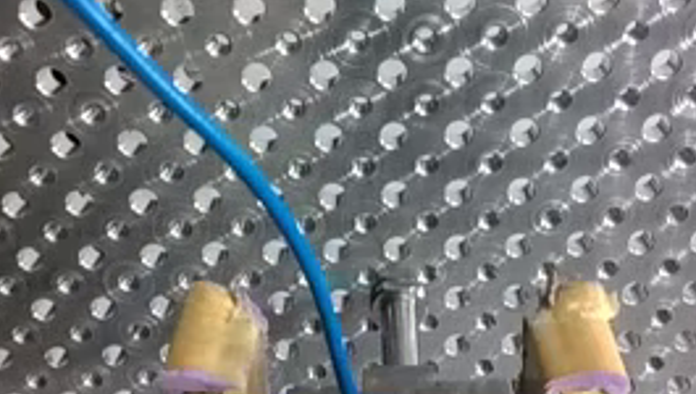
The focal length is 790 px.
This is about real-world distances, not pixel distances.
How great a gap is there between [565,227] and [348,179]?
0.072m

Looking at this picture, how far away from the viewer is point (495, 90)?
23.3 centimetres

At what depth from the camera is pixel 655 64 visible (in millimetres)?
228

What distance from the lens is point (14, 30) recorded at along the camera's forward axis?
231mm

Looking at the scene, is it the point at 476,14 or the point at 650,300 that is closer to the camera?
the point at 476,14

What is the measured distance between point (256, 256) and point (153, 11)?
0.084 m

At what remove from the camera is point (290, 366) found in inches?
11.08

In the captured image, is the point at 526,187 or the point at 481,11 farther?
the point at 526,187

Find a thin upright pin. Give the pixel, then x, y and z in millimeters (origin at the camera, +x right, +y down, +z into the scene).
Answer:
(395, 316), at (15, 38, 252)

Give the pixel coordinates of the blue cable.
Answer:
[156, 85]

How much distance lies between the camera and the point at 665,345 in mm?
273

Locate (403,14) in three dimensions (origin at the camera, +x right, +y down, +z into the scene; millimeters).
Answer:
(16, -52, 224)

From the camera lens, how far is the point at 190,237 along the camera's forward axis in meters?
0.259

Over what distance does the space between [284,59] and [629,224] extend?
0.398 ft

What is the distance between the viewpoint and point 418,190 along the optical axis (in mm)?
249

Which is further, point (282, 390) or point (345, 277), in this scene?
point (282, 390)

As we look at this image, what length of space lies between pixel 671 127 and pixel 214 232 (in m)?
0.147

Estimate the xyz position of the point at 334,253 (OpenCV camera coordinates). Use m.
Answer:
(-0.004, 0.019, 0.263)

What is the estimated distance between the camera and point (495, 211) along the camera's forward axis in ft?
0.825
